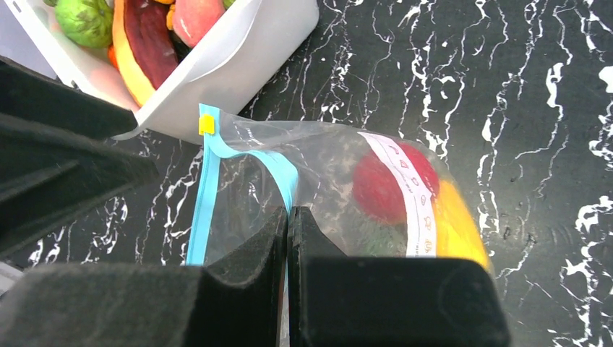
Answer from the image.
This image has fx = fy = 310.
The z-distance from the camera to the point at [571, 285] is 0.297 m.
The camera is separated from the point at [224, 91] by 0.382 m.
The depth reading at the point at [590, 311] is 0.288 m.
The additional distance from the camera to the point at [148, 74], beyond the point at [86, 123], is 0.199 m.
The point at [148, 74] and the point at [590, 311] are 0.549 m apart.
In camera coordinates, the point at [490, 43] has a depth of 0.367 m.
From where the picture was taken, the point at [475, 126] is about 0.353 m away.
